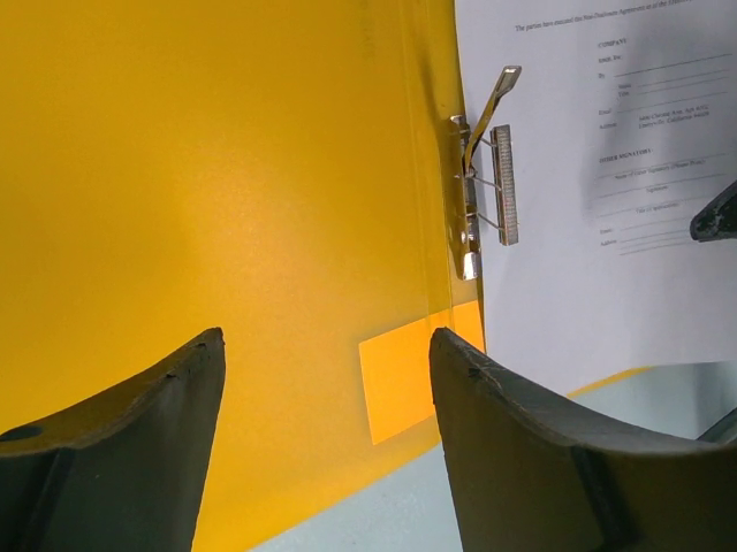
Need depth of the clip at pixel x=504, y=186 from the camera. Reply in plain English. Close to 302 mm.
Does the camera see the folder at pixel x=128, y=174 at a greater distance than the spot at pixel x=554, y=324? no
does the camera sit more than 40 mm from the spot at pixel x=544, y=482 yes
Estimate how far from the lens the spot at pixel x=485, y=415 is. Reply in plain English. 99 mm from the camera.
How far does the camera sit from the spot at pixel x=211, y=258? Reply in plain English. 231 mm, roughly.
